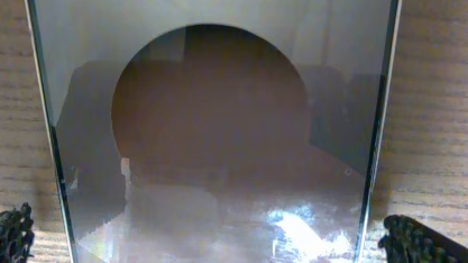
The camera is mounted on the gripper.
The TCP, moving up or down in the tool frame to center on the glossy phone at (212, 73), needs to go 41 mm up.
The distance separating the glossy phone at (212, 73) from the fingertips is 43 mm.
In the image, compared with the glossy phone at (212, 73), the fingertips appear lower.
